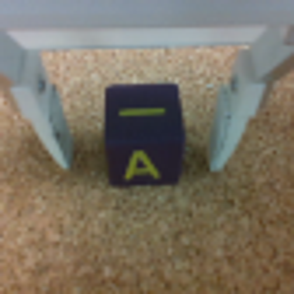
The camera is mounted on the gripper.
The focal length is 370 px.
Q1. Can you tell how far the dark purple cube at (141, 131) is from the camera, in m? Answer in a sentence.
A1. The distance from the camera to the dark purple cube at (141, 131) is 0.160 m.

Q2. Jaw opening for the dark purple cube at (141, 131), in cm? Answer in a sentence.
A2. To fit around the dark purple cube at (141, 131), the fingers should spread 3.4 cm.

